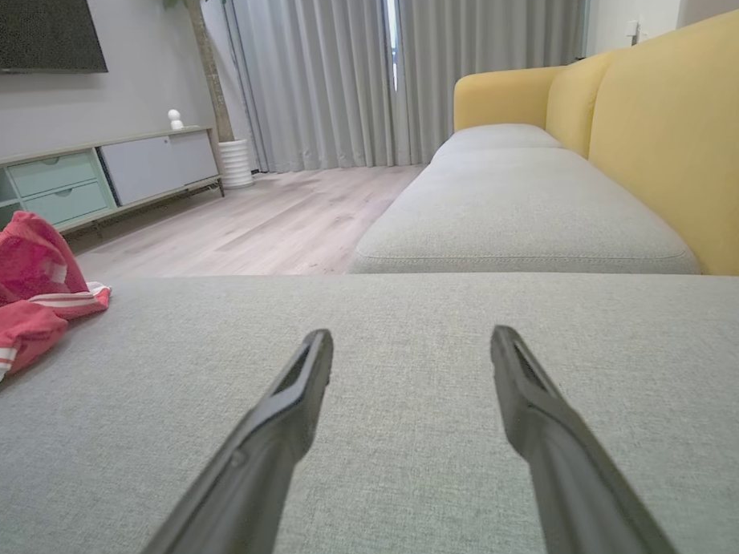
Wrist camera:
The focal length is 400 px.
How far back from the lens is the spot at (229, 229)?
228.1cm
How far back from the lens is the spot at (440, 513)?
18.1cm
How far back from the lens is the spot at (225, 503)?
6.1cm
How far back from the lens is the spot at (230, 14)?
369.0cm
